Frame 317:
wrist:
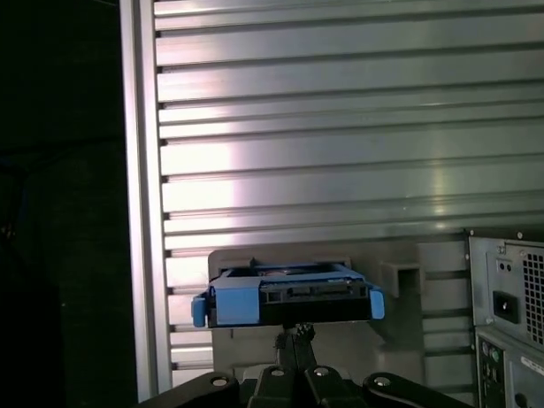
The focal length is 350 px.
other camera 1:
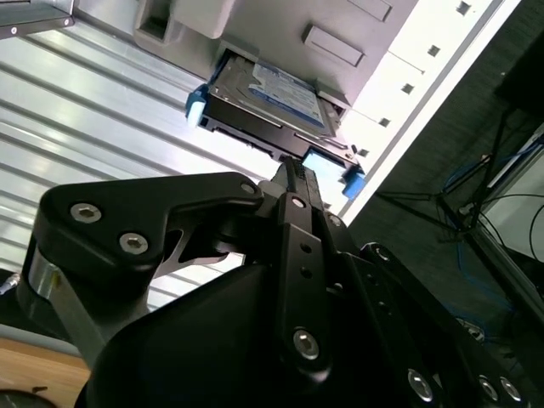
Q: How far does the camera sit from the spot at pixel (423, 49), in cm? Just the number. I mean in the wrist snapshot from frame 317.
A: 37.5
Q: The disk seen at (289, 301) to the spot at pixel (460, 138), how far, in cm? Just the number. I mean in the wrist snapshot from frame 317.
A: 27.8
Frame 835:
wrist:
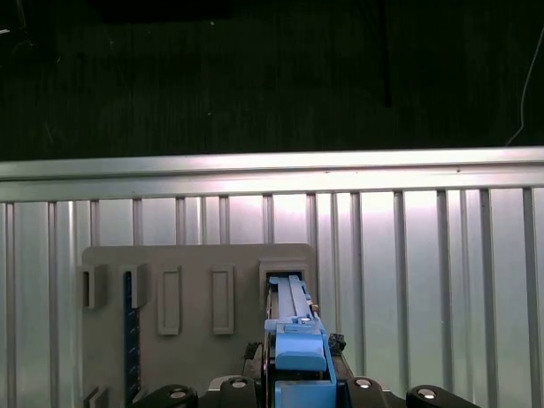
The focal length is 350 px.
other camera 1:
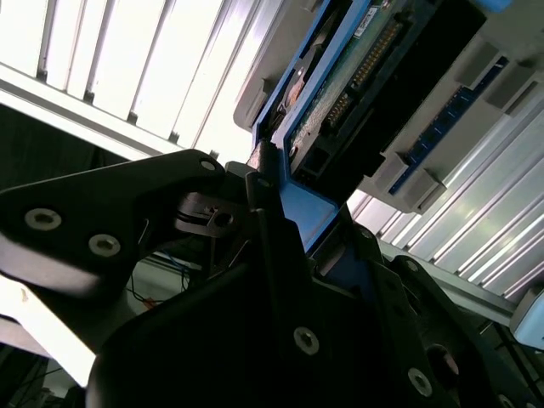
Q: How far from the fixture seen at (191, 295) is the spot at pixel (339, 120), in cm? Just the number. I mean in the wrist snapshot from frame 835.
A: 96.4
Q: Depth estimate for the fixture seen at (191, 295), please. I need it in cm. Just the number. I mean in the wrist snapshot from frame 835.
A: 30.4
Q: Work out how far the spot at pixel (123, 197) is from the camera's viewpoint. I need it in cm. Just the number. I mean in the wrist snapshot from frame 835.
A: 31.7
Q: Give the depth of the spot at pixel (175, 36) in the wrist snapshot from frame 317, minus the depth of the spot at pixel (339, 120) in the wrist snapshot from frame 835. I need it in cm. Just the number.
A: -77.1
